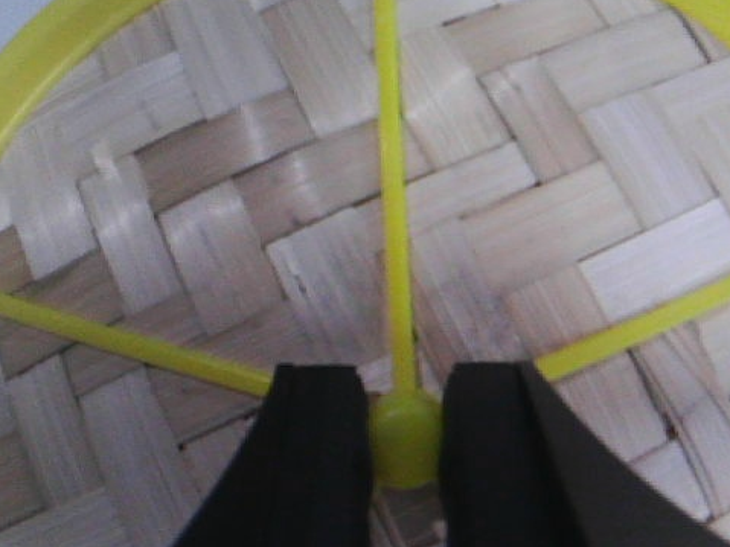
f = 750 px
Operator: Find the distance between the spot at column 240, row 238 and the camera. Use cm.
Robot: 13.6
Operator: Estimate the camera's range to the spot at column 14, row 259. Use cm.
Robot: 14.0
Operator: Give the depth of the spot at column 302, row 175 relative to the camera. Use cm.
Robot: 13.8
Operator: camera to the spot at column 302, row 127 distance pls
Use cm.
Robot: 14.0
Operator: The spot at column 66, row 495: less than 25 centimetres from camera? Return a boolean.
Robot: true
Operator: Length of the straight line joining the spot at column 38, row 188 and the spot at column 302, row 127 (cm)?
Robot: 5.0
